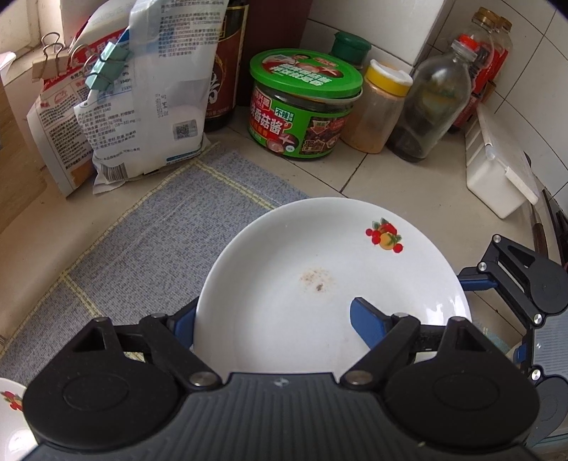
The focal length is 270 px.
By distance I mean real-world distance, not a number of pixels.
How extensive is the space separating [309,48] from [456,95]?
0.610 feet

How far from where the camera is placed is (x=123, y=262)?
0.520 ft

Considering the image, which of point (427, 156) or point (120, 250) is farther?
point (427, 156)

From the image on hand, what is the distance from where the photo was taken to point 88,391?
0.143ft

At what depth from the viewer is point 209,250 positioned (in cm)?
17.7

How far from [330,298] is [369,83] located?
20.7 centimetres

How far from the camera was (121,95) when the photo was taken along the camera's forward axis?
0.446ft

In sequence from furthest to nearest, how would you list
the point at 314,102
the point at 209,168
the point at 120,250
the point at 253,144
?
the point at 253,144
the point at 209,168
the point at 314,102
the point at 120,250

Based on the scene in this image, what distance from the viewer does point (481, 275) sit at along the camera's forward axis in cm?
14.8

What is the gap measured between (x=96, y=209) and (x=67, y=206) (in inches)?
1.30

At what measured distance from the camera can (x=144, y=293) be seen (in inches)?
5.99

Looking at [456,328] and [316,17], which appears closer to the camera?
[456,328]

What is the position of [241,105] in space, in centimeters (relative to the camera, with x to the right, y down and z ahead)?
(-4.5, -15.0, 27.0)

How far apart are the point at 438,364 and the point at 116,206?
0.220 meters

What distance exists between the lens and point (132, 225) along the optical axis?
0.569 ft

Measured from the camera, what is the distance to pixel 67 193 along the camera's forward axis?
0.552ft

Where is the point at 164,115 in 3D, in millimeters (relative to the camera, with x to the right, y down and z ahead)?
(-86, -90, 166)

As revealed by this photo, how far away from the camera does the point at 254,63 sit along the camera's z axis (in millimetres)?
193

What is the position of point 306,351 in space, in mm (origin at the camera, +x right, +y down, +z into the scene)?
(14, 64, 139)

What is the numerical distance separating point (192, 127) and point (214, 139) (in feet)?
0.168

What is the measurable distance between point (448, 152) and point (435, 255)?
0.277m

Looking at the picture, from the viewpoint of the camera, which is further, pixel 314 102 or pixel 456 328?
pixel 314 102

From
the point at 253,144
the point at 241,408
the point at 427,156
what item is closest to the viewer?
the point at 241,408
